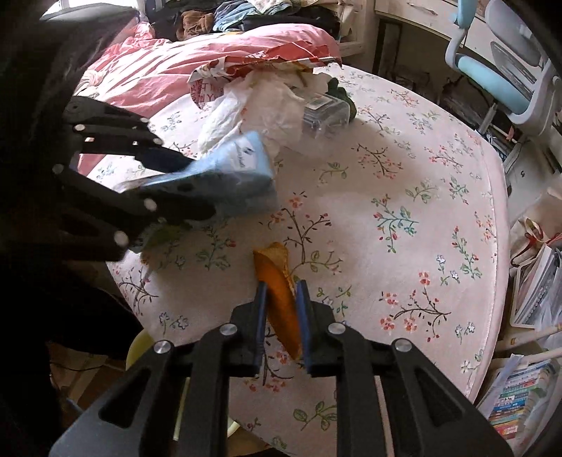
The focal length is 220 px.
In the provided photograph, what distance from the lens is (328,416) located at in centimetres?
9.7

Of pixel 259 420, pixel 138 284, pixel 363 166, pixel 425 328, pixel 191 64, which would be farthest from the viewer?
pixel 191 64

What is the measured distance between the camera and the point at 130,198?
0.309ft

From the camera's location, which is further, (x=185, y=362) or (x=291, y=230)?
(x=291, y=230)

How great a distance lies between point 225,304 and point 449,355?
0.170 metres

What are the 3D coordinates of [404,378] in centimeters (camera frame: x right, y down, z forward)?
(4.0, 4.6, 5.0)

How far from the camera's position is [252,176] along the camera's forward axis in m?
0.119

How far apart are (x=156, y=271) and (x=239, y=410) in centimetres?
11.9

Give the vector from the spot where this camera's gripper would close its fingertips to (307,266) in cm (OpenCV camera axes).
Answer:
(1.7, -1.6, 2.1)

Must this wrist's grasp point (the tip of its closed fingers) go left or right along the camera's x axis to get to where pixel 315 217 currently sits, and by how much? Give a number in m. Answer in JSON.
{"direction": "right", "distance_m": 0.027}

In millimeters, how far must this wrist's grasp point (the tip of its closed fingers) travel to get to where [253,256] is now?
40

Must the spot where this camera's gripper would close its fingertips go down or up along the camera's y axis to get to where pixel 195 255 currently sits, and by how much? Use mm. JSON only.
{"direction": "up", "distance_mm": 22}

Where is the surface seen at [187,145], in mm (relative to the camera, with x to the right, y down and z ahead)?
(-111, -107, 222)

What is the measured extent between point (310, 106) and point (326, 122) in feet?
0.063

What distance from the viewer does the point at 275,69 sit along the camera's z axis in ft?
0.490

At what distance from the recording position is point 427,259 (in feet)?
0.477

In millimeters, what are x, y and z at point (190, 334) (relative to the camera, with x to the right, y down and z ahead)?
(-61, 67, 127)

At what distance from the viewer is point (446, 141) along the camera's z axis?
0.220 meters

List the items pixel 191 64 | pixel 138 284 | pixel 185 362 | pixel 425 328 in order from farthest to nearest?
pixel 191 64 > pixel 138 284 > pixel 425 328 > pixel 185 362

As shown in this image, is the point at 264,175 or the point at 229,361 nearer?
the point at 229,361

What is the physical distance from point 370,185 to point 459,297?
5.08 inches

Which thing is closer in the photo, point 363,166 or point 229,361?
point 229,361

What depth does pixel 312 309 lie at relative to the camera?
0.304 ft

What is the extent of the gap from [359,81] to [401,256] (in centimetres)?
32.7

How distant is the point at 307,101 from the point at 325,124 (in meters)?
0.026

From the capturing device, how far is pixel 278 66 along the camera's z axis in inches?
5.73

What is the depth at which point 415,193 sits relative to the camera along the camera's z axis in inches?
7.00
